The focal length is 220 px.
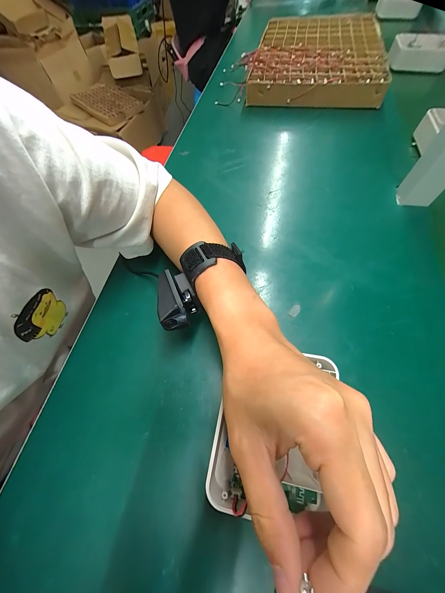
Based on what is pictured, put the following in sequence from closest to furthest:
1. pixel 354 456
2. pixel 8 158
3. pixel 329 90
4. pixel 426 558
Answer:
pixel 354 456
pixel 8 158
pixel 426 558
pixel 329 90

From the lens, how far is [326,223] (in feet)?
1.111

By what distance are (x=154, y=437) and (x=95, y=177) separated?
0.823ft

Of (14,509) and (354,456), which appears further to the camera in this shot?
(14,509)

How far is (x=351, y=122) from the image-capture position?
468 millimetres

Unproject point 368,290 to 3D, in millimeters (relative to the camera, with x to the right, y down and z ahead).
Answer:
(183, -7, 280)

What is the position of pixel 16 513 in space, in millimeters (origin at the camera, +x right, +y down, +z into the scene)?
(-188, 198, 205)

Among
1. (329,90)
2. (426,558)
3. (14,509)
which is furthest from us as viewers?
(329,90)

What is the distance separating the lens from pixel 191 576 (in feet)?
0.589

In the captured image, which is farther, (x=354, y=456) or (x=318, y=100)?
(x=318, y=100)

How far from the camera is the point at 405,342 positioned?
0.249 meters

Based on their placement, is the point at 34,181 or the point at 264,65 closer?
the point at 34,181

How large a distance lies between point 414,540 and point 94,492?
275 millimetres

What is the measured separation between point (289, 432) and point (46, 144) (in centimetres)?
24.1

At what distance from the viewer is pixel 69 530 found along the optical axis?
0.646 ft

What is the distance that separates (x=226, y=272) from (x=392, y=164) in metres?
0.417

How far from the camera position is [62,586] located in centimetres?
18.2

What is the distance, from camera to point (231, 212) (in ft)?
1.197

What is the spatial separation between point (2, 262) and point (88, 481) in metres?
0.209

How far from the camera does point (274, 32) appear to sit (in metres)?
0.635

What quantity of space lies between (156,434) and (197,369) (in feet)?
0.241

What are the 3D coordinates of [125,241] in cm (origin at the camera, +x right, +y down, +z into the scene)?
(-11.5, -6.5, 26.7)

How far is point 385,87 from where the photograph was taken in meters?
0.443
